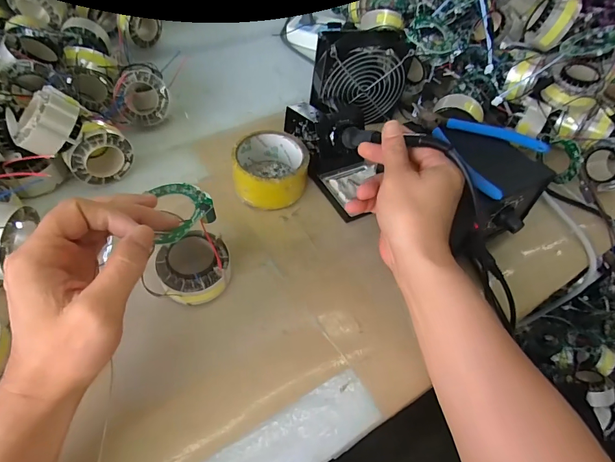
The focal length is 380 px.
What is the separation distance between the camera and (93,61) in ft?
1.635

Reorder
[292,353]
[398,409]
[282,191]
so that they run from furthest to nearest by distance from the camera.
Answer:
1. [282,191]
2. [292,353]
3. [398,409]

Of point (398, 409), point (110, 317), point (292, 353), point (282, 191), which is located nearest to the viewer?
point (110, 317)

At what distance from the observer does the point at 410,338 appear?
0.340 m

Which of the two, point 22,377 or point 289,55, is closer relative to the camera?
point 22,377

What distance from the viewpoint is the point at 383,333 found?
0.349 m

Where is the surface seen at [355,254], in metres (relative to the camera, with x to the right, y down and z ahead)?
(0.050, 0.024, 0.394)

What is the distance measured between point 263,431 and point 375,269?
0.586 feet

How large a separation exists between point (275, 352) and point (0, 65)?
0.415m

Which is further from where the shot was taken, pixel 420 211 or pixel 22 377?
pixel 420 211

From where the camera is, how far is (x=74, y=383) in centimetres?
22.0

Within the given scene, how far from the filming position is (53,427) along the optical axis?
0.723 ft

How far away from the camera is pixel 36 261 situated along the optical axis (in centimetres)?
21.4

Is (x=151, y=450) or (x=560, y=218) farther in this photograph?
(x=560, y=218)

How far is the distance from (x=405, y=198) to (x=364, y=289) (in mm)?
110

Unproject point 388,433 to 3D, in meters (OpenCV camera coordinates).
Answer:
(0.106, 0.264, 0.490)

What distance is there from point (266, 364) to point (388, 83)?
38.4cm

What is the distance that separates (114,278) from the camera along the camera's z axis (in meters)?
0.221

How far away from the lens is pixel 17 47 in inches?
17.53

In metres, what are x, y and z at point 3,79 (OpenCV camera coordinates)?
(-0.325, -0.162, 0.401)

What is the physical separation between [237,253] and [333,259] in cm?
10.2

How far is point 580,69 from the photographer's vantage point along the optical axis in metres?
0.457

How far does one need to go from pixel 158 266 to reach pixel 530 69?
510mm
